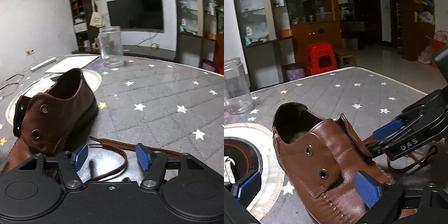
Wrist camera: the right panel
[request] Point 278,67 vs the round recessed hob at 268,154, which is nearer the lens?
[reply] The round recessed hob at 268,154.
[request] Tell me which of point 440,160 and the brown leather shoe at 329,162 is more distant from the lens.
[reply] Point 440,160.
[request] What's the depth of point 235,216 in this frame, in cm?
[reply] Around 5.8cm.
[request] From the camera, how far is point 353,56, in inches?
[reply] Around 98.8in.
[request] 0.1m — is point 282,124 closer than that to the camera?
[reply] No.
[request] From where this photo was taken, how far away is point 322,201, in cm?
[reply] Around 17.7cm.
